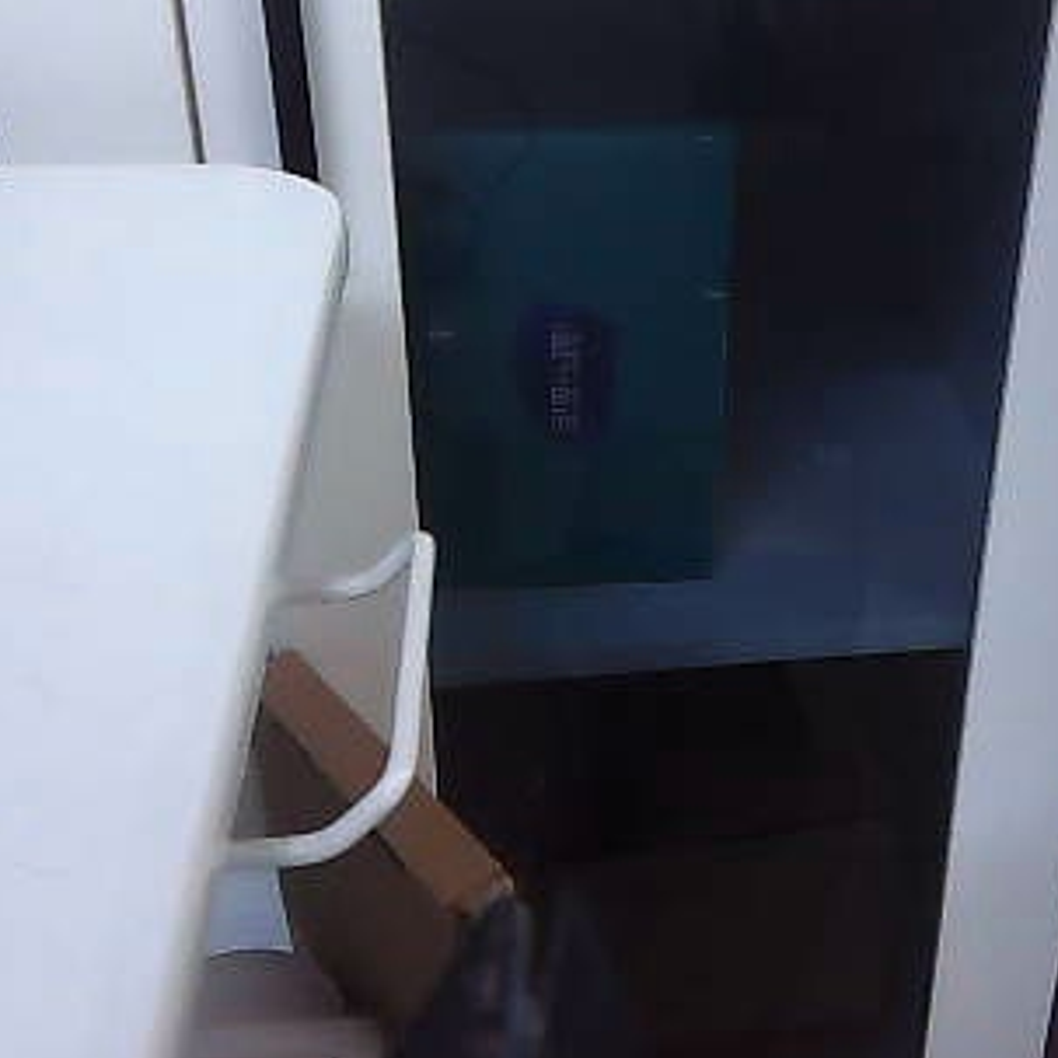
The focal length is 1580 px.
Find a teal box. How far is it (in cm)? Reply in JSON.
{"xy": [567, 253], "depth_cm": 64.9}
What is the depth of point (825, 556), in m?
0.737
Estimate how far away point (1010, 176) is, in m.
0.652
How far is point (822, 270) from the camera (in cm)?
66.4
